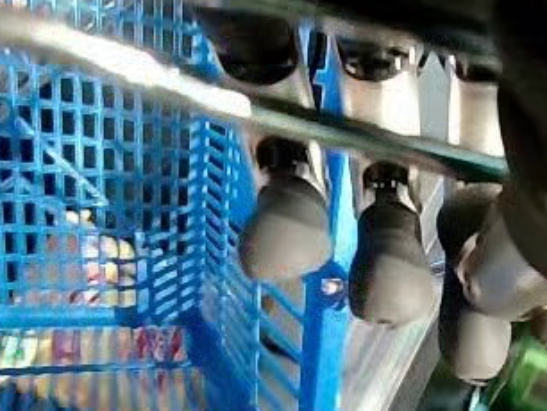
distance from the surface at (67,240) to the surface at (494,11)?
(A) 39.8 centimeters
(B) 9.3 centimeters
(C) 19.2 centimeters
A
The surface at (67,236) or the surface at (272,45), which one's closer?
(A) the surface at (272,45)
(B) the surface at (67,236)
A
How far does the camera sit from the surface at (58,140)?
(A) 41.0 centimeters
(B) 92.0 centimeters
(C) 61.4 centimeters
A
What depth does the camera see the surface at (201,168) at?
(A) 41.6 centimeters
(B) 19.4 centimeters
A
At what distance from the camera does the surface at (42,231) appear?
(A) 26.5 centimeters
(B) 17.0 centimeters
(C) 41.4 centimeters
(D) 64.7 centimeters
C
Tell me the distance from the viewpoint to the surface at (494,11).
(A) 6.5 centimeters
(B) 3.0 centimeters
(C) 13.9 centimeters
(D) 1.4 centimeters
A
Measure the straight-line distance from the surface at (201,168) to the surface at (58,140).
(A) 2.4 centimeters
(B) 1.3 centimeters
(C) 4.6 centimeters
(D) 8.7 centimeters
D
